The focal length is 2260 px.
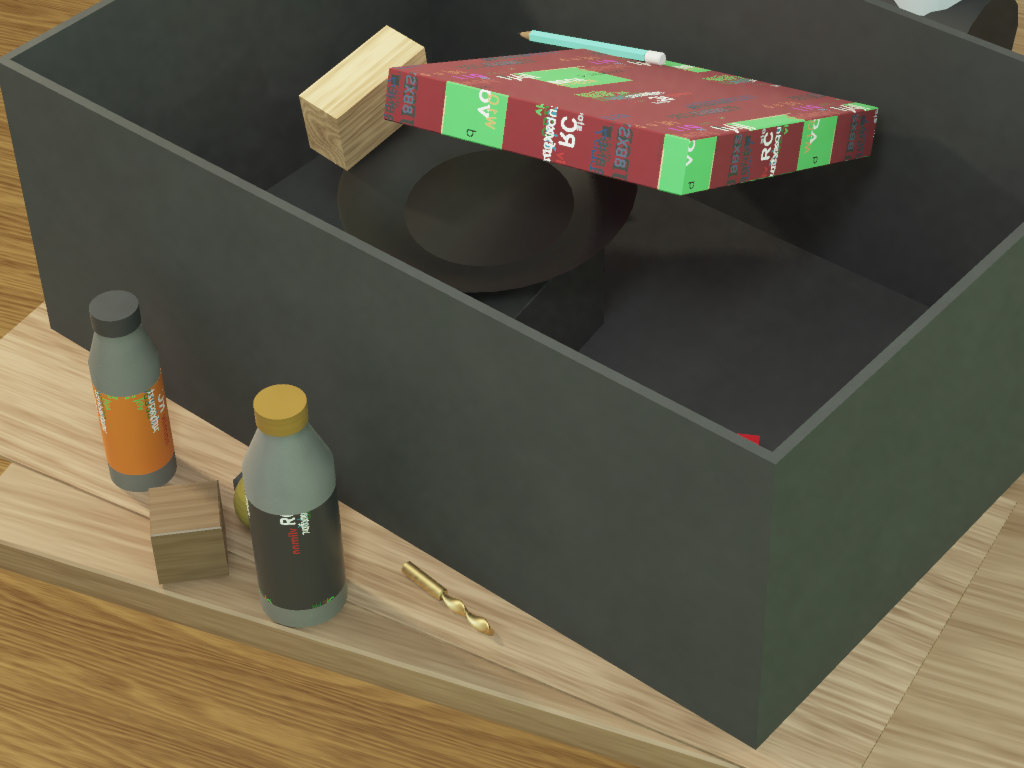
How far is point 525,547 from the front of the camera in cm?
131.9

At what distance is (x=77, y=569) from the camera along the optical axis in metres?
1.403

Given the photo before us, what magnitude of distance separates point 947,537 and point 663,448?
0.275 meters

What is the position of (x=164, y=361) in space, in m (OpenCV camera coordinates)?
(-0.229, -0.015, 1.489)

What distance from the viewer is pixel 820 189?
157.0 centimetres

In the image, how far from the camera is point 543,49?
1.684 metres

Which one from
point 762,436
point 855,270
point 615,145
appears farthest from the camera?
point 855,270

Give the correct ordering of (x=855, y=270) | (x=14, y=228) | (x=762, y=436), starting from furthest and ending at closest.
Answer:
(x=14, y=228) > (x=855, y=270) > (x=762, y=436)

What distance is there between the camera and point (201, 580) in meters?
1.387

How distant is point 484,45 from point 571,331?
31.6 centimetres

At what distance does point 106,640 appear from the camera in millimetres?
2273

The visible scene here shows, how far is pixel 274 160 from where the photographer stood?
1.677m

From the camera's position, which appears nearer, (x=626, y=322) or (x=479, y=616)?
(x=479, y=616)

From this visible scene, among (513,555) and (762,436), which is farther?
(762,436)

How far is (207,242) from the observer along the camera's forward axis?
54.12 inches

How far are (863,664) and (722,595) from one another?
147 millimetres

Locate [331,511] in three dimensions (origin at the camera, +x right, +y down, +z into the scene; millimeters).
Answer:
(-105, 74, 1309)

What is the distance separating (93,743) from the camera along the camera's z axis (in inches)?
85.52

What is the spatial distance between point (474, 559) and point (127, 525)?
0.229 meters

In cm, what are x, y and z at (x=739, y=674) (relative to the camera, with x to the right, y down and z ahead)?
(12.5, 16.0, 124.4)

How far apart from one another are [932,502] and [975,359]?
0.096m

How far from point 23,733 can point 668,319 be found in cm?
93.6
